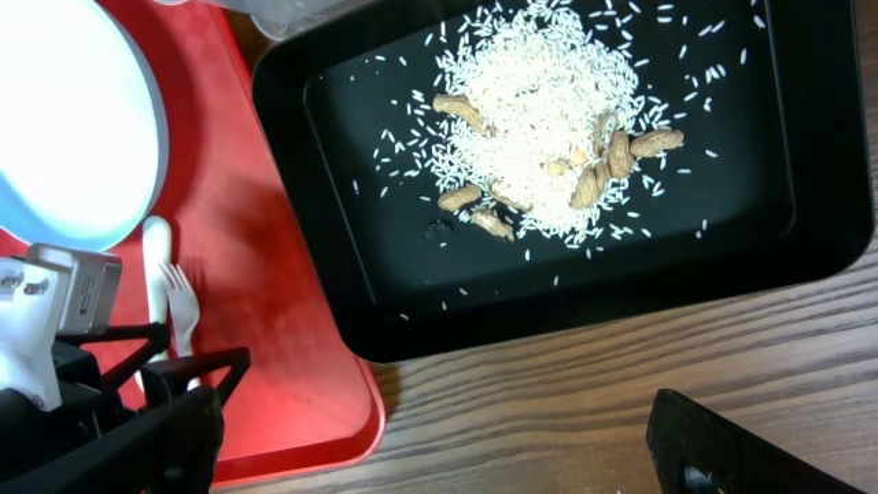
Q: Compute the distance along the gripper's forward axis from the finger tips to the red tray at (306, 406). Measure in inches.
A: 7.0
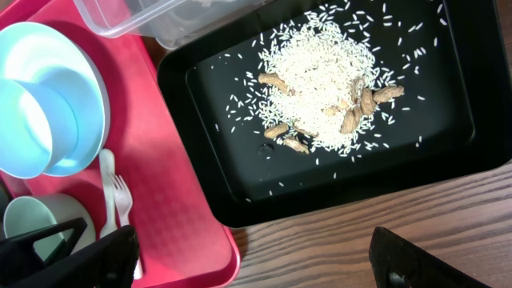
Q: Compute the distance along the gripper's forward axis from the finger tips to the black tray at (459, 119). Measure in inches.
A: 5.8
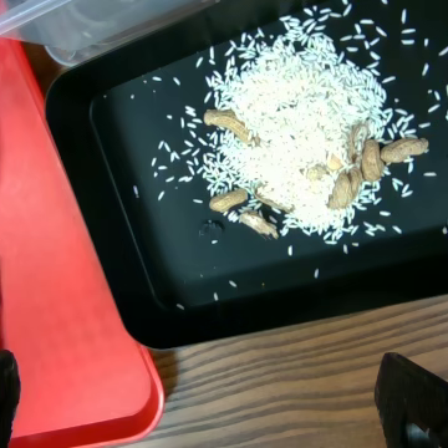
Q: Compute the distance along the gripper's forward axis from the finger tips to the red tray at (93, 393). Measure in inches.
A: 6.8
